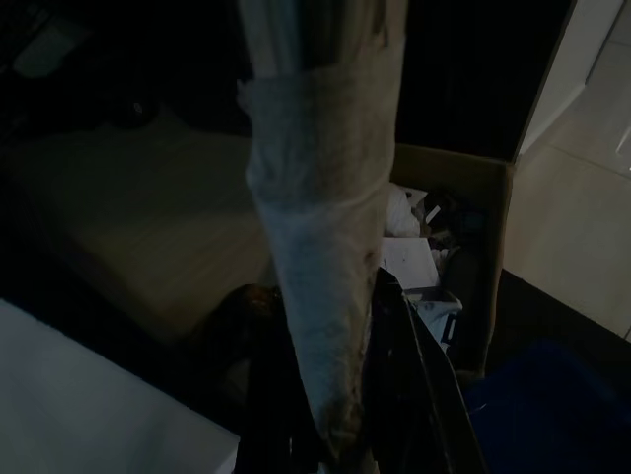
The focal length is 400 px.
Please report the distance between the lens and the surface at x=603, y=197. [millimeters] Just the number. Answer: 838
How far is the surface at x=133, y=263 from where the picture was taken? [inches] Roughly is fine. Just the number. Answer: 34
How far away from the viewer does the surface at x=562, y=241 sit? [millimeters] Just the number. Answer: 794
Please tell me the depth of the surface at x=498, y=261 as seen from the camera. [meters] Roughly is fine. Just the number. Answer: 0.61
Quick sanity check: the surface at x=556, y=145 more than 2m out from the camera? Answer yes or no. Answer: No
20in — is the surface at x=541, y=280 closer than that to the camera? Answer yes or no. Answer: No
